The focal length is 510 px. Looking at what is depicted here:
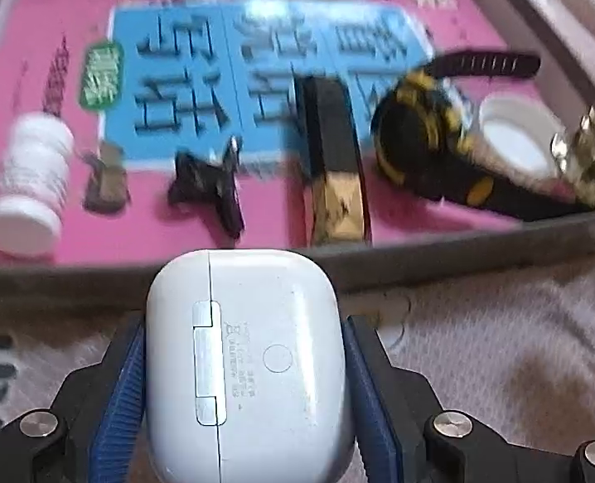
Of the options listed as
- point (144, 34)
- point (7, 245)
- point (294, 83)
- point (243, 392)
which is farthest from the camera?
point (144, 34)

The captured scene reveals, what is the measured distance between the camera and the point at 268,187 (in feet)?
0.639

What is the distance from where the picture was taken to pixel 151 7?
246 millimetres

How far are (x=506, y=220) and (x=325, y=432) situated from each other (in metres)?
0.142

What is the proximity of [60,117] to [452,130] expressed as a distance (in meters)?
0.159

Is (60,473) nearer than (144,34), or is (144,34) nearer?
(60,473)

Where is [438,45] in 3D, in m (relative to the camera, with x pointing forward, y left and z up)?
(0.265, -0.081, 0.108)

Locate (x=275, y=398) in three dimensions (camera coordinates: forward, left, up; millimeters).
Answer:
(98, 4, -31)

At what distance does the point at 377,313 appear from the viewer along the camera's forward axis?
185mm

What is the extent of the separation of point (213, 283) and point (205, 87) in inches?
5.33

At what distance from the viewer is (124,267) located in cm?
13.6

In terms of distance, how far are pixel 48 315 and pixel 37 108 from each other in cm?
9.8

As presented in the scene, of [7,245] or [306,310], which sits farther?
[7,245]

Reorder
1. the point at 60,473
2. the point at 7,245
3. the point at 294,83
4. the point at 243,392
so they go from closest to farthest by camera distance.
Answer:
1. the point at 60,473
2. the point at 243,392
3. the point at 7,245
4. the point at 294,83

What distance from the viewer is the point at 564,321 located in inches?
7.63

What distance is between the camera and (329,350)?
10.6cm

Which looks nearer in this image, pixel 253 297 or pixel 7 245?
pixel 253 297

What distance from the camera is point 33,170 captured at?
0.498ft

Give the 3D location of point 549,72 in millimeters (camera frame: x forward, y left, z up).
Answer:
(251, -143, 91)

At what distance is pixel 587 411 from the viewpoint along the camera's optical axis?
0.575 ft

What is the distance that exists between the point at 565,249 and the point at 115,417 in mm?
186

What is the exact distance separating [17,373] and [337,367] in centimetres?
11.0

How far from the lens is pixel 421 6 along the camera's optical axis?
0.285 meters
